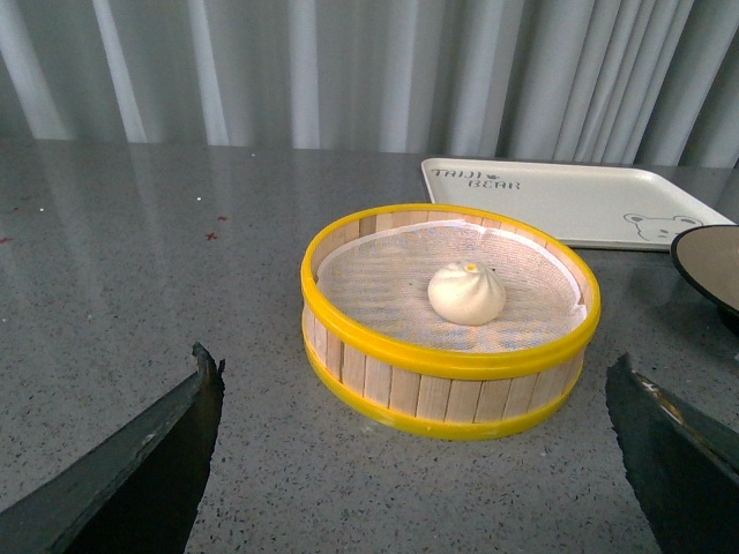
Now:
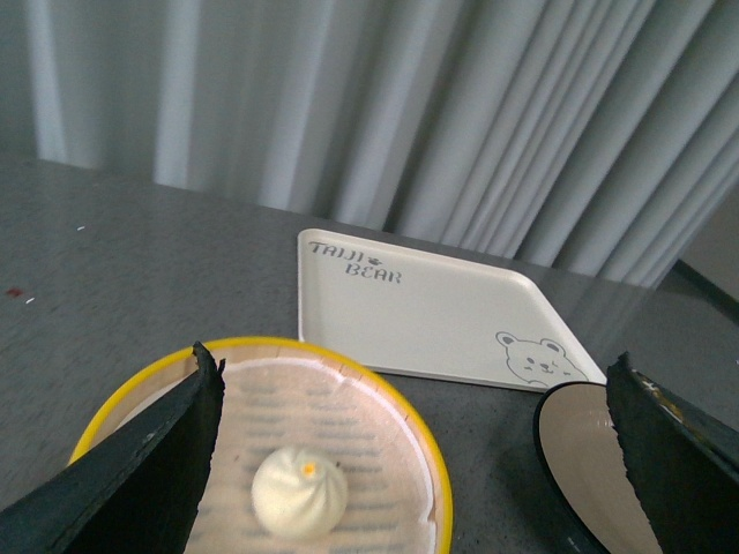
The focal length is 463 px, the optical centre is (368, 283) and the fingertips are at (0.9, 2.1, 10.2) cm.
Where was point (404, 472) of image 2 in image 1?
[551, 287]
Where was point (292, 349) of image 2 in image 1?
[439, 212]
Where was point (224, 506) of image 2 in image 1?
[409, 307]
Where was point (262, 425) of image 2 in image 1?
[424, 266]
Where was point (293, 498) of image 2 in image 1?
[463, 284]
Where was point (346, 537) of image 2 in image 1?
[510, 324]
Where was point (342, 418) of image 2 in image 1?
[489, 259]
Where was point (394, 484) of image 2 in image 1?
[543, 295]
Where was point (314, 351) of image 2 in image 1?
[457, 211]
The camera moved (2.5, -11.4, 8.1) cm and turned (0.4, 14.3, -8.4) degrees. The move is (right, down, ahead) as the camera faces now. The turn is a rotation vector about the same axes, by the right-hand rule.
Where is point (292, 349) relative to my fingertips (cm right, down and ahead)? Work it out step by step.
Same point in image 1: (439, 212)
Lens distortion: small
With the camera's turn undone = (439, 212) rotated by (-0.4, -14.3, 8.4) degrees = (332, 219)
Disparity in y = 219 - 349 = -130 px
Pixels from centre = 219 - 283 = -64 px
Depth = (focal length * move down - pixels from centre * move ahead) / disparity = (463 * (-11.4) - (-64) * 8.1) / (-130) = (-5278.2 - (-518.4)) / (-130) = -4759.8 / (-130) = 36.6 cm
Right of the camera = (x - centre x) * depth / focal length = (292 - 368) * 36.6 / 463 = -6.0 cm
Down from the camera = (y - centre y) * depth / focal length = (349 - 283) * 36.6 / 463 = 5.2 cm
Offset = (right, down, depth) - fingertips = (-6.0, 5.2, 36.6) - (0.9, 2.1, 10.2) = (-6.9, 3.1, 26.4) cm
Is that point where the fingertips would close? no
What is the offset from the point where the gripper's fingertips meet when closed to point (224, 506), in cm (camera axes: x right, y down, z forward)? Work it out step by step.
Same point in image 1: (409, 307)
Lens distortion: small
With the camera's turn undone = (409, 307) rotated by (-0.4, -14.3, 8.4) degrees = (289, 308)
Disparity in y = 308 - 506 = -198 px
Pixels from centre = 308 - 283 = 25 px
Depth = (focal length * move down - pixels from centre * move ahead) / disparity = (463 * (-11.4) - 25 * 8.1) / (-198) = (-5278.2 - 202.5) / (-198) = -5480.7 / (-198) = 27.7 cm
Right of the camera = (x - centre x) * depth / focal length = (224 - 368) * 27.7 / 463 = -8.6 cm
Down from the camera = (y - centre y) * depth / focal length = (506 - 283) * 27.7 / 463 = 13.3 cm
Offset = (right, down, depth) - fingertips = (-8.6, 13.3, 27.7) - (0.9, 2.1, 10.2) = (-9.5, 11.2, 17.5) cm
Is that point where the fingertips would close? no
